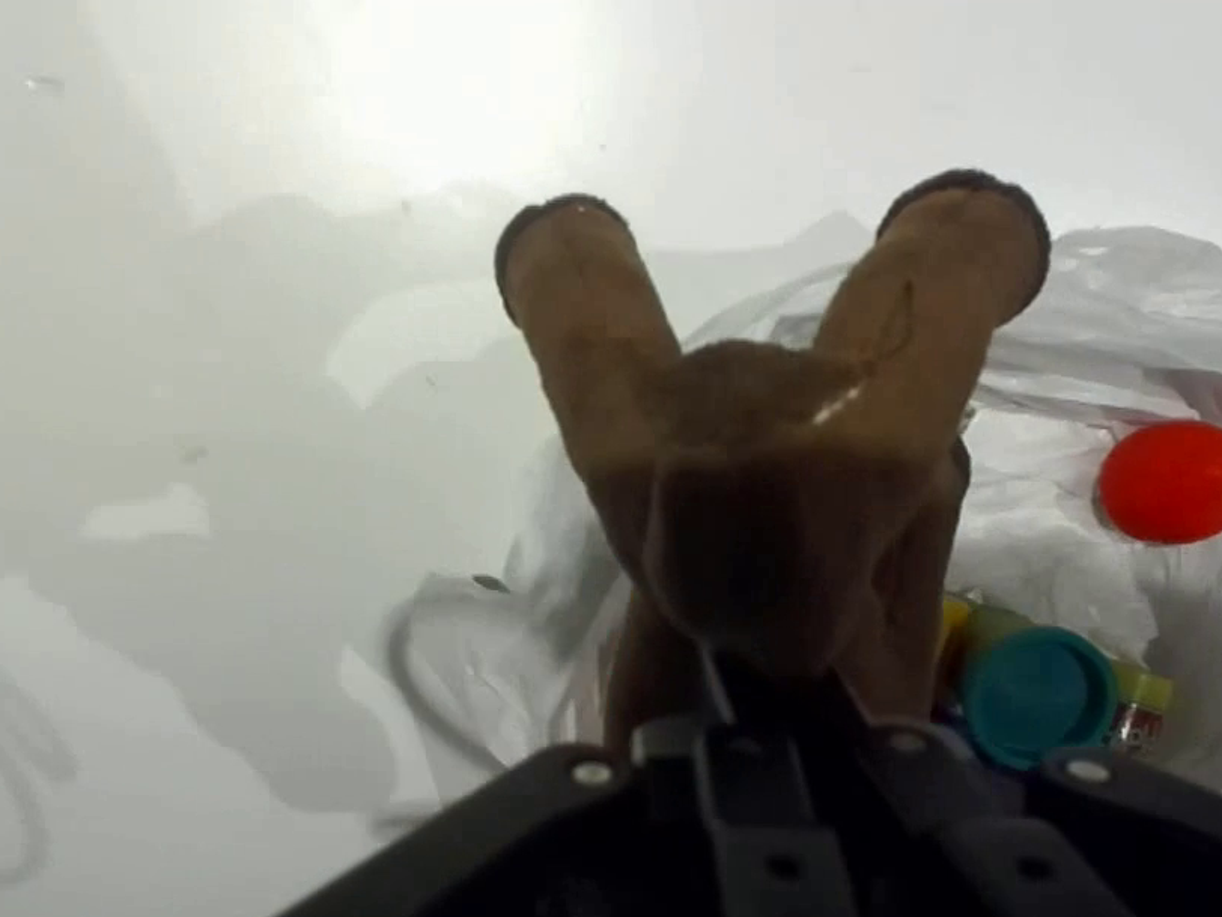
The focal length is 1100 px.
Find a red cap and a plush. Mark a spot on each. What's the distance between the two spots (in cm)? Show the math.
Red cap: pixel (1174, 482), depth ≈ 37.1 cm
Plush: pixel (747, 438), depth ≈ 12.7 cm
Gap in the image plane ≈ 18.4 cm
Depth gap = 37.1 - 12.7 = 24.4 cm
Straight-line distance = sqrt(gap in the image plane^2 + depth gap^2) = sqrt(18.4^2 + 24.4^2) = 30.6 cm
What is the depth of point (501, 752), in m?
0.324
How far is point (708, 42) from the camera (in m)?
0.379
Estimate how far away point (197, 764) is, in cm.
44.8
